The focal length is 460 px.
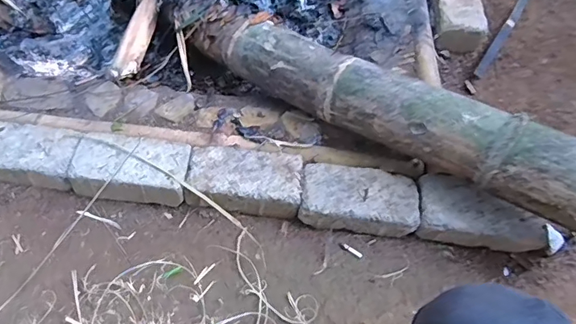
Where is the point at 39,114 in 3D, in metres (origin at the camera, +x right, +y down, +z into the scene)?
(-0.499, -0.096, 0.873)

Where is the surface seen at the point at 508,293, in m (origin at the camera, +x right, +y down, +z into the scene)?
(0.164, 0.100, 0.361)

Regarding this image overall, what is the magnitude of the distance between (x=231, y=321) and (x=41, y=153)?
18.15 inches

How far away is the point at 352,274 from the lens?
81.0 cm

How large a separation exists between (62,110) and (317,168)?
0.527m

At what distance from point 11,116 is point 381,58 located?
792 mm

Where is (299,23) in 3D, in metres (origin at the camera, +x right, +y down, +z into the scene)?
(0.024, -0.348, 1.184)

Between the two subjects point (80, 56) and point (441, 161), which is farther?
point (80, 56)

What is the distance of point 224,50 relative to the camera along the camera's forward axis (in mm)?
937

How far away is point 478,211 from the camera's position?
839 millimetres

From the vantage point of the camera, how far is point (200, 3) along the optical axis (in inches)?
37.96

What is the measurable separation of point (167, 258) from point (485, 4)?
3.288ft

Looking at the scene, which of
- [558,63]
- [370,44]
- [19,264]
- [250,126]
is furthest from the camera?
[558,63]

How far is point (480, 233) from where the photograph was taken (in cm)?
81.9

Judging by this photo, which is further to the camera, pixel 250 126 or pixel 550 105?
pixel 550 105

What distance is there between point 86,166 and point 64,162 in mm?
44

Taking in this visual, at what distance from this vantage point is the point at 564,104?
1110 mm

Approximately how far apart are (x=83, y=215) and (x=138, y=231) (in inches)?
4.21

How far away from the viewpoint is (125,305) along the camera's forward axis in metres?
0.726

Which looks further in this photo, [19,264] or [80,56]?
[80,56]

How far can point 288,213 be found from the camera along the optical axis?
850 mm

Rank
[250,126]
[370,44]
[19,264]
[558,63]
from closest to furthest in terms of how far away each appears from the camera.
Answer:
[19,264]
[250,126]
[370,44]
[558,63]

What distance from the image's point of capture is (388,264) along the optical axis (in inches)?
32.37
